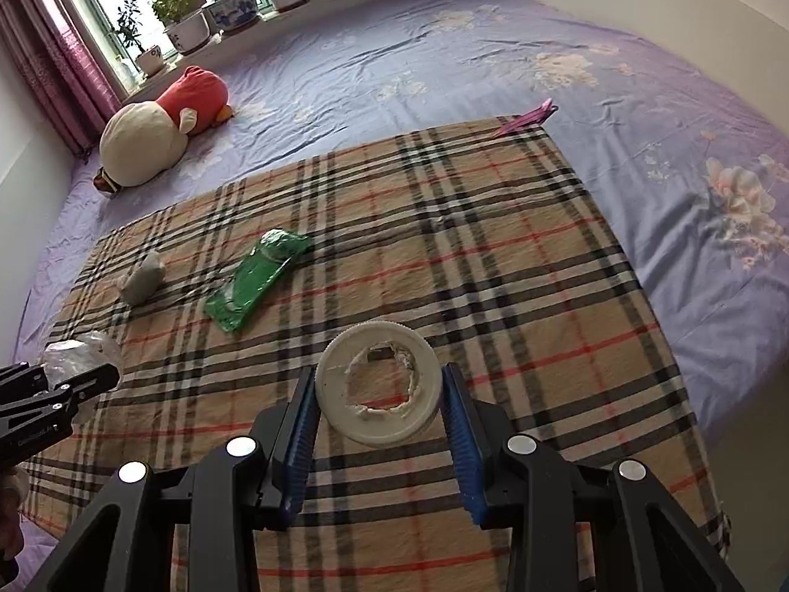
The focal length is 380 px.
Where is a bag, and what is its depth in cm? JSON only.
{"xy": [78, 352], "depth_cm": 19.6}
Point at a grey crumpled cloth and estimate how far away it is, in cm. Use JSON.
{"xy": [143, 278], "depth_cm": 28.6}
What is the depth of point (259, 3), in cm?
135.5
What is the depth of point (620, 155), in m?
0.603
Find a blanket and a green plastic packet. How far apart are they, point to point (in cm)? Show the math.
Blanket: at (508, 275), depth ≈ 21.7 cm
Green plastic packet: at (256, 284), depth ≈ 25.7 cm
Offset in the image plane ≈ 16.4 cm
Depth offset = 25.7 - 21.7 = 4.0 cm
Distance = √(offset in the image plane² + depth offset²) = √(16.4² + 4.0²) = 16.9 cm
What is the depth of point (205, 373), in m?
0.229
